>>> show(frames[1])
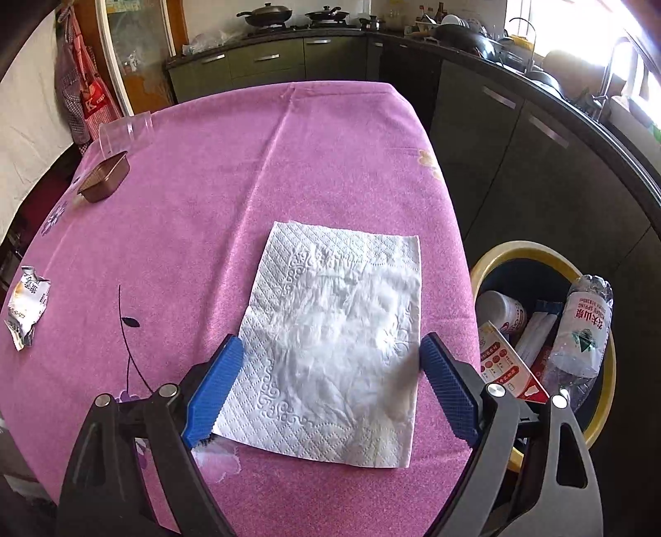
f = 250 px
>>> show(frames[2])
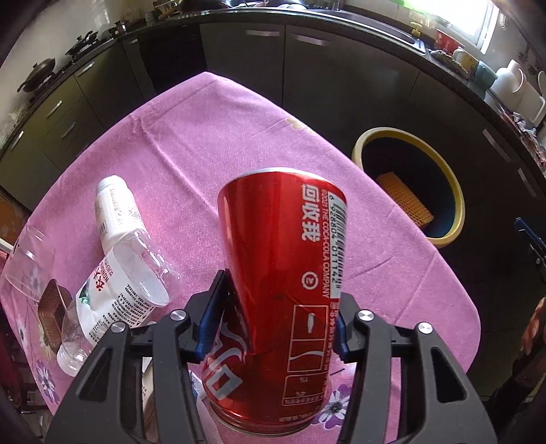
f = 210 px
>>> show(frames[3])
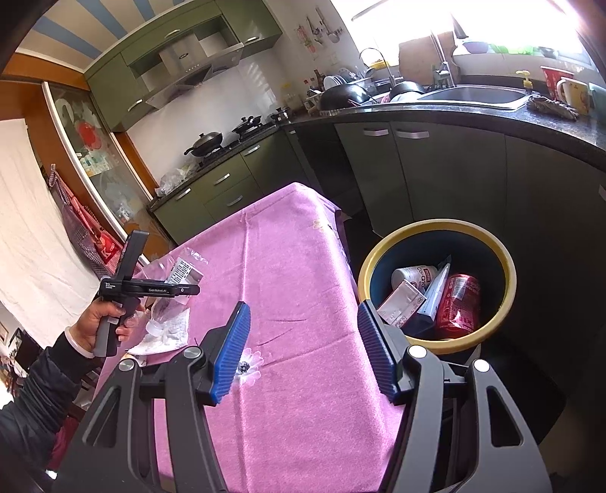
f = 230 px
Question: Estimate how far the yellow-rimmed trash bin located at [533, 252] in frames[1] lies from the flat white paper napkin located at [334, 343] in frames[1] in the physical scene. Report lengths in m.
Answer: 0.242m

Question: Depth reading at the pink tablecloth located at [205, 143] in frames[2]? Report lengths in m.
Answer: 0.230m

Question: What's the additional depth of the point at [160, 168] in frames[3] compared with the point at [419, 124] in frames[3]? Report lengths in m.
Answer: 1.392m

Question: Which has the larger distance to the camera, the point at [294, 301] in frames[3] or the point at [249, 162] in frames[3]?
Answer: The point at [249, 162] in frames[3]

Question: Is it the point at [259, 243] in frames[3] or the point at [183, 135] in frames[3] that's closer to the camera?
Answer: The point at [259, 243] in frames[3]

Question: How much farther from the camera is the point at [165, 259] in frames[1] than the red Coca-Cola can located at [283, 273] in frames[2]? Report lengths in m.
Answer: 0.083m

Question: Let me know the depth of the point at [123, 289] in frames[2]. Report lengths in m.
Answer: 0.105m

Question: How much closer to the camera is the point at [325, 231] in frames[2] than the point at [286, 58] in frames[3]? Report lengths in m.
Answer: 1.607m

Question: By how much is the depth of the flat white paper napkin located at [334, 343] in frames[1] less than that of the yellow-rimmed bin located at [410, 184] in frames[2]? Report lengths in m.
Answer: 0.257m

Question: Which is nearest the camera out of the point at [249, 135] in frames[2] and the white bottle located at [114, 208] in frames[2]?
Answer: The white bottle located at [114, 208] in frames[2]

